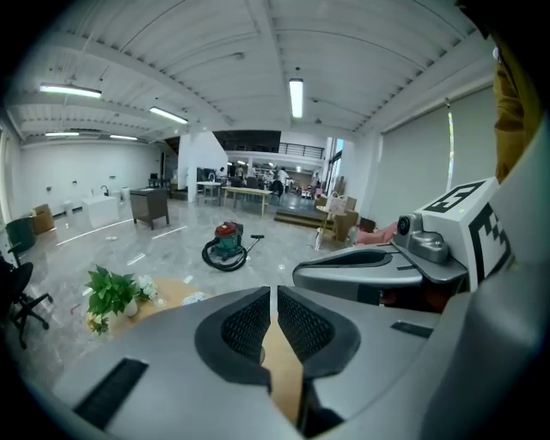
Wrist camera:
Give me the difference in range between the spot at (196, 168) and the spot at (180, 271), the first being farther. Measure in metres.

3.13 metres

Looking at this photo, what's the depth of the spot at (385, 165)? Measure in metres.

2.13 metres

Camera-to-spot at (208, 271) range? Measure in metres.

1.41 metres

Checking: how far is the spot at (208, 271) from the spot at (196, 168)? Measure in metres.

4.64 metres

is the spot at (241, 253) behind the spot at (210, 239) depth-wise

no

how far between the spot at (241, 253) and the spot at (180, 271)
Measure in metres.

0.83 metres

